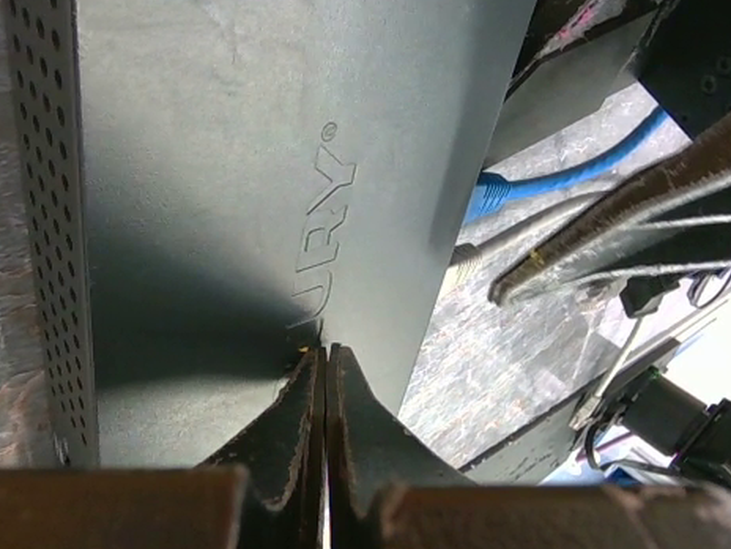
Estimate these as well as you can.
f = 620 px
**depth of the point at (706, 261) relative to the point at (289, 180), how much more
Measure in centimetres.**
6.0 cm

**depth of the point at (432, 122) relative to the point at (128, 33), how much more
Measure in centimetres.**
5.5 cm

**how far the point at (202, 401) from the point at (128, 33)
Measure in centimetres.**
7.7 cm

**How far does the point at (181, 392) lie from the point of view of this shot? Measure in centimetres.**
12.1 cm

